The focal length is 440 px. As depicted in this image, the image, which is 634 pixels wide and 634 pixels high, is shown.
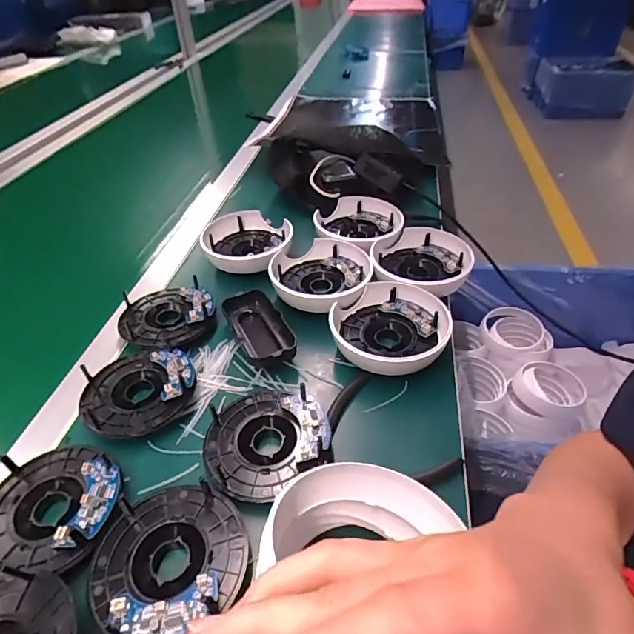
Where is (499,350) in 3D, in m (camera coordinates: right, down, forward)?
(0.349, 0.064, 0.846)

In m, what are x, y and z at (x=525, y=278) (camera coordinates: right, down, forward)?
(0.409, -0.075, 0.868)

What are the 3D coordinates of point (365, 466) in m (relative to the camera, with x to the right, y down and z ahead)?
(0.032, 0.100, 0.294)

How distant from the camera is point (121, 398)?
40.4 cm

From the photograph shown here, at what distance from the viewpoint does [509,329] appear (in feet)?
3.045

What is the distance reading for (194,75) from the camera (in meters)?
1.649

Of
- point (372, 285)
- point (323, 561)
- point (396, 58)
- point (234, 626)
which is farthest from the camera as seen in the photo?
point (396, 58)

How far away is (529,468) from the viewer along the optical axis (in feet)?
1.811

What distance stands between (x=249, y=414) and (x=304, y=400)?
0.049 m

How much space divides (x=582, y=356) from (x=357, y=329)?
68.3 cm

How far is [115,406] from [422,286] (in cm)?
32.8

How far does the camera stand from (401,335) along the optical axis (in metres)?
0.460

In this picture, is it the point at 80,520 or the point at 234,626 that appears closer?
the point at 234,626

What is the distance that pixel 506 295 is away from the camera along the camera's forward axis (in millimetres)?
879

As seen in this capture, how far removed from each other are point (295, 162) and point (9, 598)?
620 mm

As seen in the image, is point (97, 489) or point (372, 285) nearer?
point (97, 489)

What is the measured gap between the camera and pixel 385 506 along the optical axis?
0.293 meters

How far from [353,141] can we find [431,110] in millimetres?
573

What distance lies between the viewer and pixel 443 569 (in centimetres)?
14.0

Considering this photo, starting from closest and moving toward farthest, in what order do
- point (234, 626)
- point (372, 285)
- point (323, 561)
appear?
point (234, 626)
point (323, 561)
point (372, 285)

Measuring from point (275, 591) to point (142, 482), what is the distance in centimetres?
24.2

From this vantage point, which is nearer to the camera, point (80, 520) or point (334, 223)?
point (80, 520)

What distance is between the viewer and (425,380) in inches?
16.58
